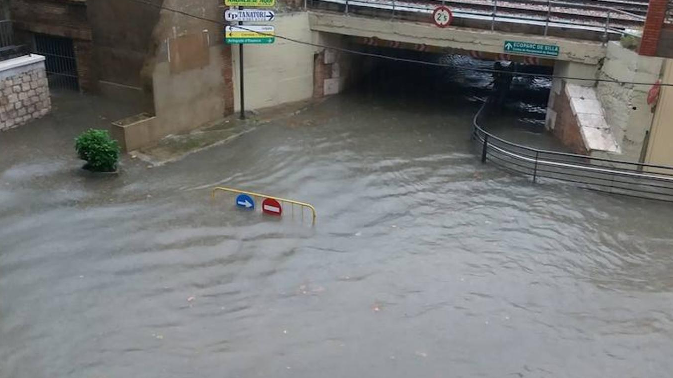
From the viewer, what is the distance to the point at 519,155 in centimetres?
1575

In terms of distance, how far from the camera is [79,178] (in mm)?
14228

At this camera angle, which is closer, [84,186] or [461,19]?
[84,186]

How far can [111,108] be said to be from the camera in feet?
60.2

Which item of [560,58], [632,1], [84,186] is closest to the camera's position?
[84,186]

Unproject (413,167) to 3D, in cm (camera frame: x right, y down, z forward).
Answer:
(194, -55, 1605)

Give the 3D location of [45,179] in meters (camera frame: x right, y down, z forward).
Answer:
(-6.32, -0.20, 14.10)

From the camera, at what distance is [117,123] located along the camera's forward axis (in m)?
15.7

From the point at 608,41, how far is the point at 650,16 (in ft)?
7.02

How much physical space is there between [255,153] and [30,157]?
5.23m

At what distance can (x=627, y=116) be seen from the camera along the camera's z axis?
1532cm

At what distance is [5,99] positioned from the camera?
642 inches

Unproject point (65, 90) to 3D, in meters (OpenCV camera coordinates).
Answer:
(-8.23, -3.00, 19.65)

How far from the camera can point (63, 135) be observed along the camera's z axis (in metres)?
16.5

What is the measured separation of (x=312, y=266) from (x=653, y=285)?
20.0 ft

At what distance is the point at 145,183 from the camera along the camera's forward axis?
14.3 metres

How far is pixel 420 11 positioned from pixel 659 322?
11.3 meters

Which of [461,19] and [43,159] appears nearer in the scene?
[43,159]

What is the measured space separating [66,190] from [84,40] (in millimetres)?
6818

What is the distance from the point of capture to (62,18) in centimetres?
1872

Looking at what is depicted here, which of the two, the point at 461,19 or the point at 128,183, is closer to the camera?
the point at 128,183

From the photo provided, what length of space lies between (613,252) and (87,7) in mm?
15179

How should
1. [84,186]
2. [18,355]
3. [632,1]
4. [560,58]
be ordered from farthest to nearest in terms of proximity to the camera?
[632,1] → [560,58] → [84,186] → [18,355]
